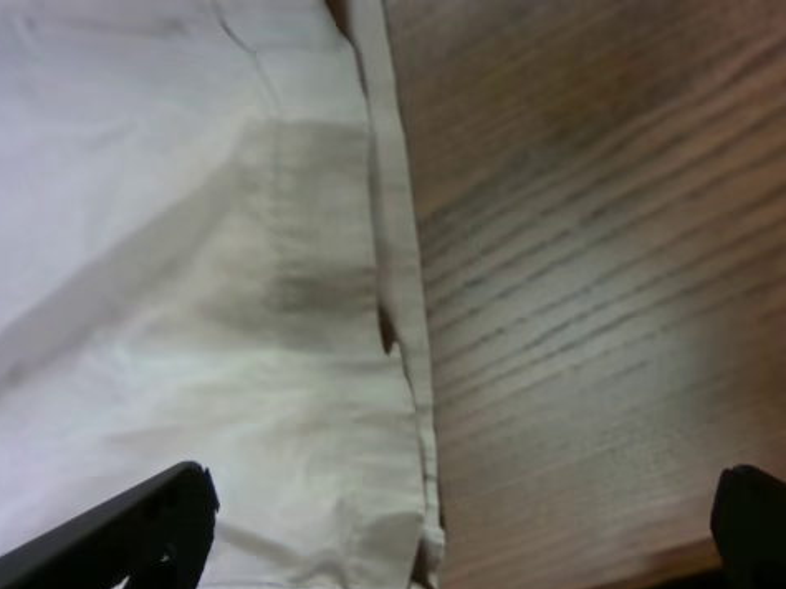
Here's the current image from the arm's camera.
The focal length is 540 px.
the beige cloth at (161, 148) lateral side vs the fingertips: left
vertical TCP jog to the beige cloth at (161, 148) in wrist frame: 45 mm up
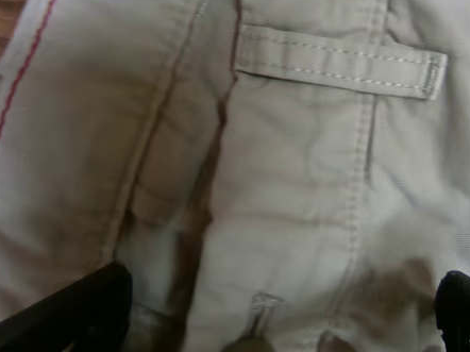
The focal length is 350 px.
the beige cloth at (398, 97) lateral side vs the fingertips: right
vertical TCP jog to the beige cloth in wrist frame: 45 mm up
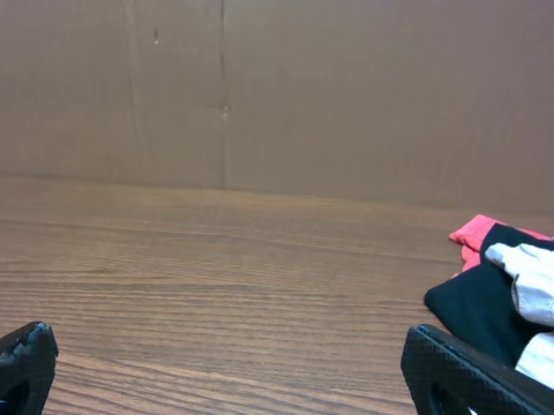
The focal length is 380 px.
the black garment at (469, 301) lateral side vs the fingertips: right
